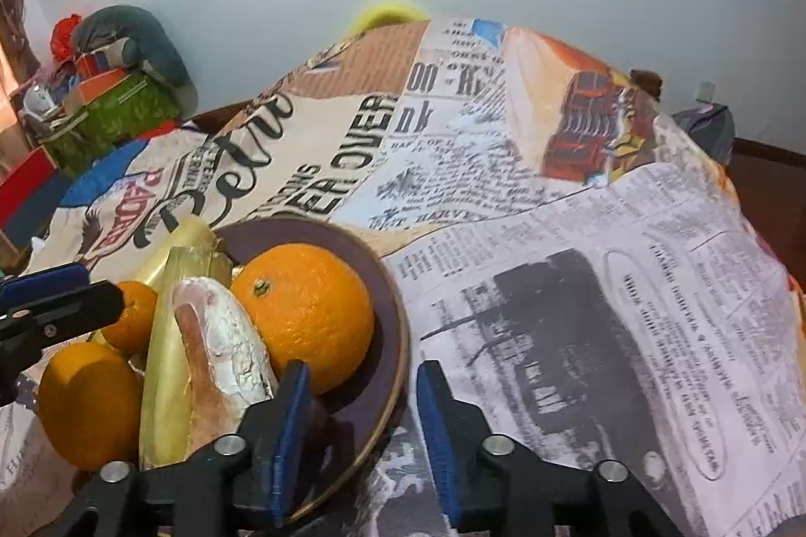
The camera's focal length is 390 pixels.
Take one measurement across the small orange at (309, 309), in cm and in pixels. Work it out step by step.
Physical size ≈ 6.3 cm
Endpoints: (275, 246), (346, 378)
Size in the image = √((346 - 275)² + (378 - 246)²) = 150 px
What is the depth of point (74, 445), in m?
0.124
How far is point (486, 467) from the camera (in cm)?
7.3
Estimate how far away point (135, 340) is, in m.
0.163
